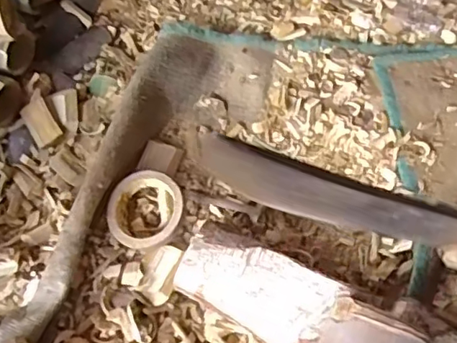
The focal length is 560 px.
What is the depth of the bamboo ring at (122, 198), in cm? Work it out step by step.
Edge pixels: (145, 170), (144, 250)
Actual size ≈ 7.8 cm
Size in the image = sqrt((145 - 144)^2 + (250 - 170)^2) = 80 px
Depth = focal length * actual size / size in the image = 560 * 7.8 / 80 = 54.6 cm
